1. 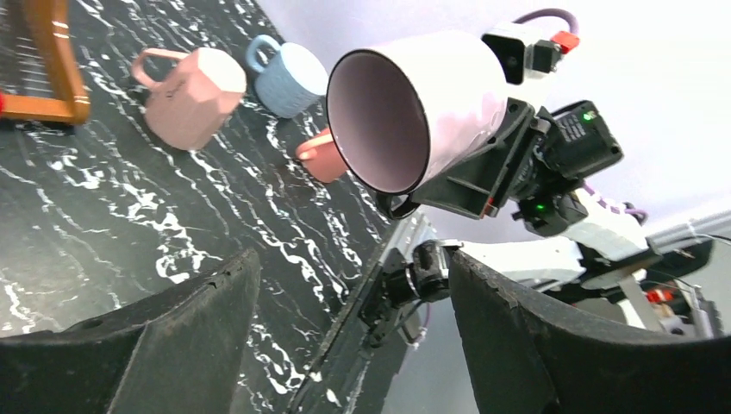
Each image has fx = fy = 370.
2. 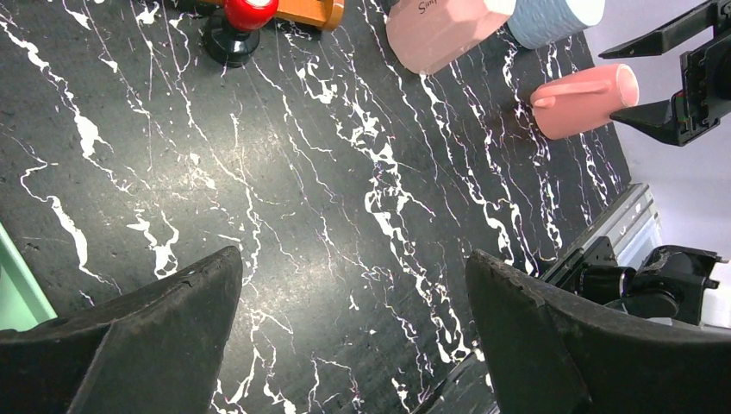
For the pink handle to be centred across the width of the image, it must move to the left.
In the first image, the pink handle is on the left.
